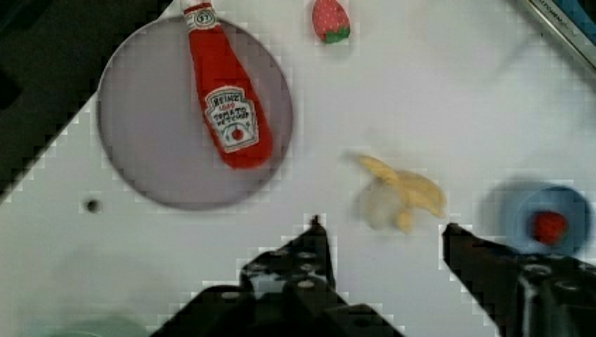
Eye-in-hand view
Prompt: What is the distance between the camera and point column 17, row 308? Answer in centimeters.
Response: 54.5

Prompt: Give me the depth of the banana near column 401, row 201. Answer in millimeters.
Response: 563

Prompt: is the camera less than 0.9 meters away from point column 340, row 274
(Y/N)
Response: Y.

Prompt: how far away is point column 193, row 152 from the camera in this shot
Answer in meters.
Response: 0.557

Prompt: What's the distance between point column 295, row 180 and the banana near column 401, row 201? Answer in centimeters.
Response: 14.0

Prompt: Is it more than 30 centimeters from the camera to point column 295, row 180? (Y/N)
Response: Y.

